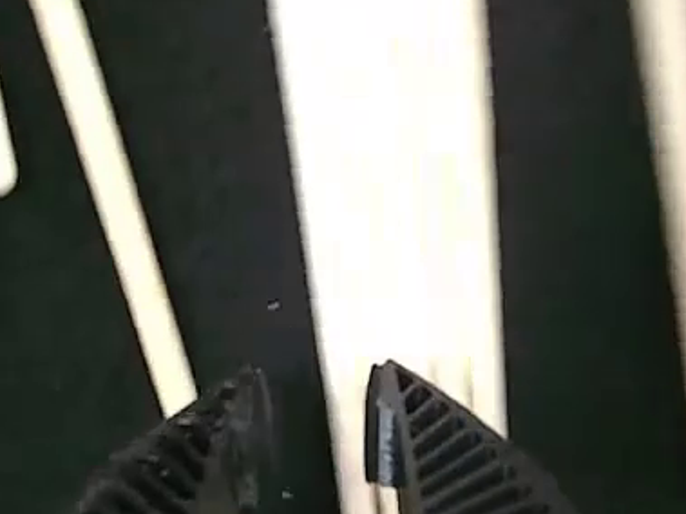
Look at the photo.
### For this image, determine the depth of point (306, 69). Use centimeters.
13.0

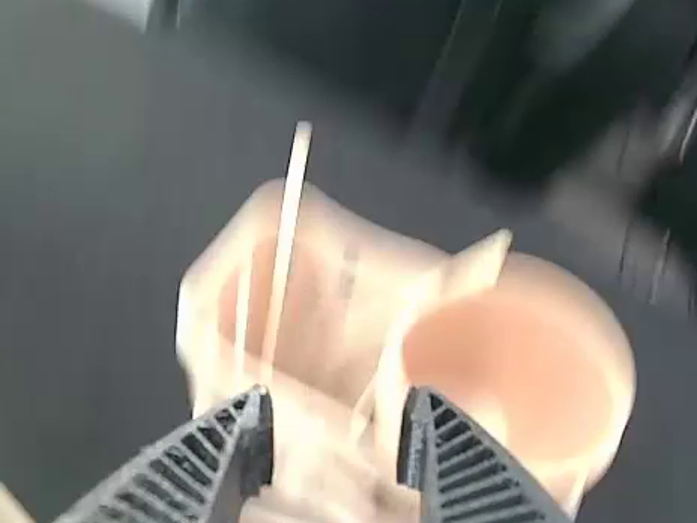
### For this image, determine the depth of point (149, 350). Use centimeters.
38.2

